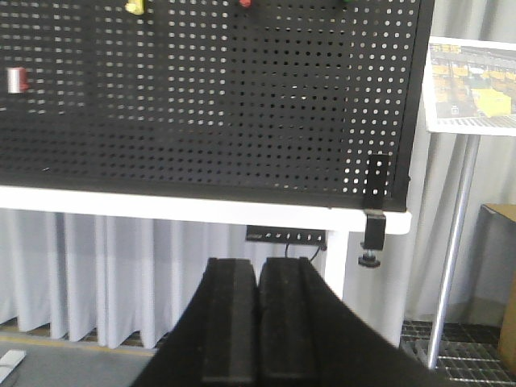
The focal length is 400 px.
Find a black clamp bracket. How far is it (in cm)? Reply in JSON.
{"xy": [379, 161], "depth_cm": 63.8}
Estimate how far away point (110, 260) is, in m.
1.448
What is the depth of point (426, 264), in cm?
156.5
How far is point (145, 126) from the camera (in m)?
0.646
